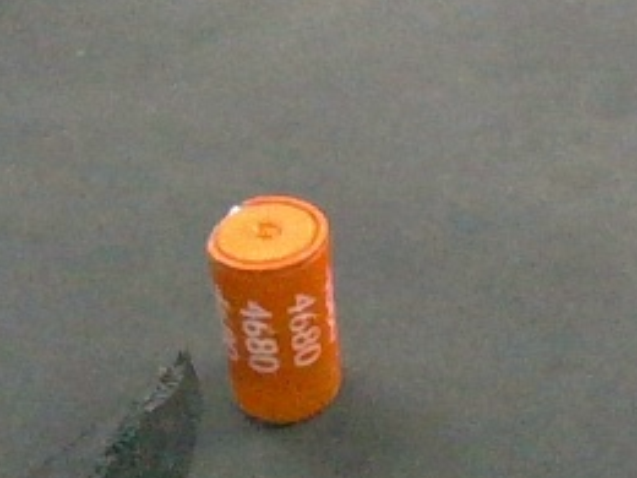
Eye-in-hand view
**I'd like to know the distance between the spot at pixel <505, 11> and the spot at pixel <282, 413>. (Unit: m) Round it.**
about 0.48 metres

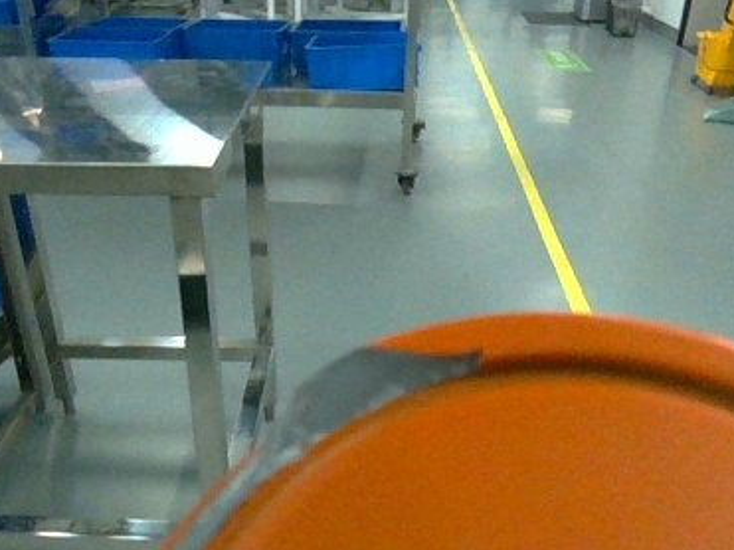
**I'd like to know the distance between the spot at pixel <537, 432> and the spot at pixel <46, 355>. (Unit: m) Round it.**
about 1.77 metres

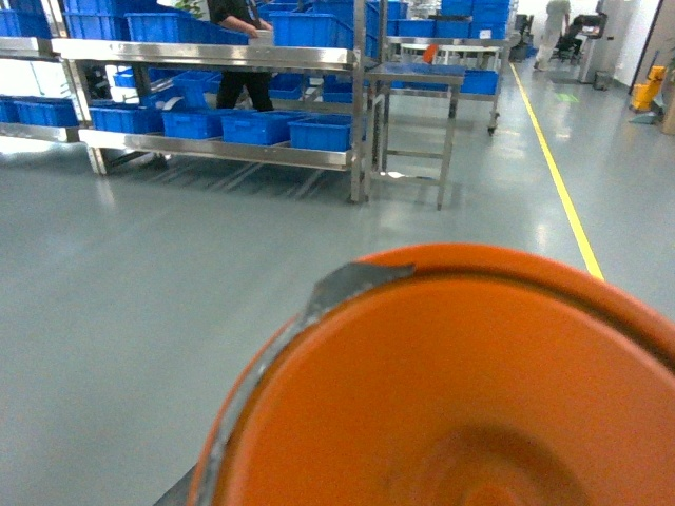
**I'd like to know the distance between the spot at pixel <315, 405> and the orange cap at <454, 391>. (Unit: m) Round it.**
about 0.05 metres

